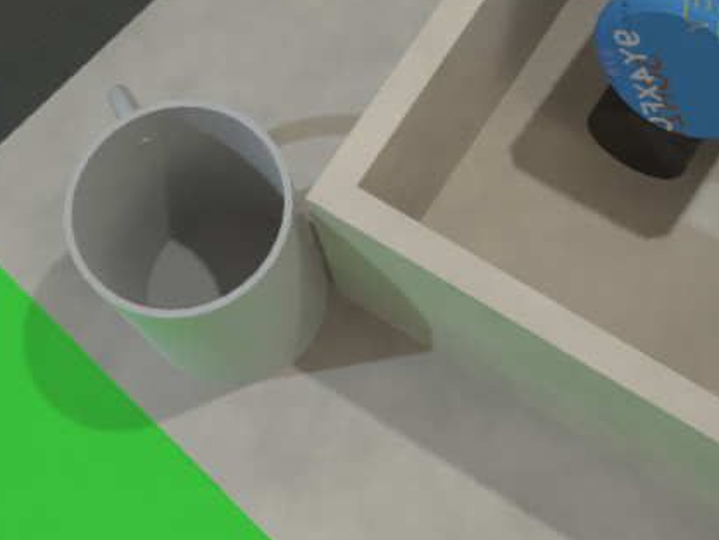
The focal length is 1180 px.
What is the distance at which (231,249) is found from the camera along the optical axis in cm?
55.6

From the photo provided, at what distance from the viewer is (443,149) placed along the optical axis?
520 mm

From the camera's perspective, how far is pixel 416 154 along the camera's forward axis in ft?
1.590

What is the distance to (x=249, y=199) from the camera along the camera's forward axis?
21.51 inches

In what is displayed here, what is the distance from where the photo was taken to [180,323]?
43.9cm

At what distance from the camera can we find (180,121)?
1.543 feet

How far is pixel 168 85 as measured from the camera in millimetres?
590

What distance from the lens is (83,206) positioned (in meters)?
0.462
